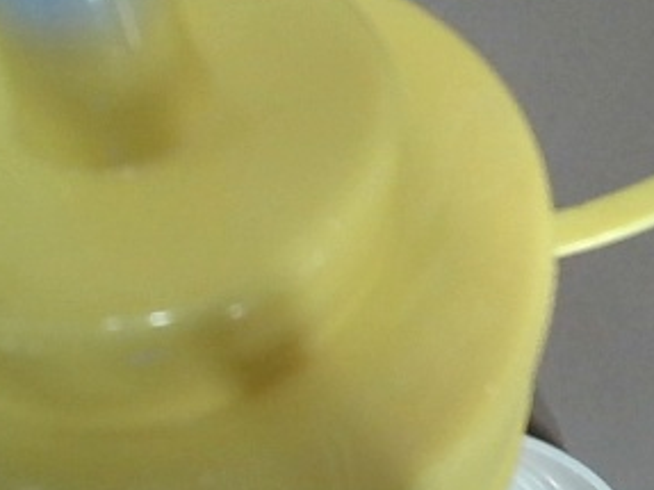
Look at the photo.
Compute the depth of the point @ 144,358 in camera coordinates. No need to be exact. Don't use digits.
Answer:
Seven centimetres
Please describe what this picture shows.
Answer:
The picture shows a close view of a glossy, rounded yellow plastic object with a raised top section and a thin yellow strip extending to the right, set against a grey surface with part of a whitish object at the lower right.
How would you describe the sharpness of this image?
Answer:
Blurry and low in detail
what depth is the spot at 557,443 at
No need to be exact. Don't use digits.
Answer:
Thirty centimetres
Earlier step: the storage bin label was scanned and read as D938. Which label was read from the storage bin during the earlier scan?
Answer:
The storage bin label was read as D938.
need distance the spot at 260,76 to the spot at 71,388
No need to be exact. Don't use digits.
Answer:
Three centimetres
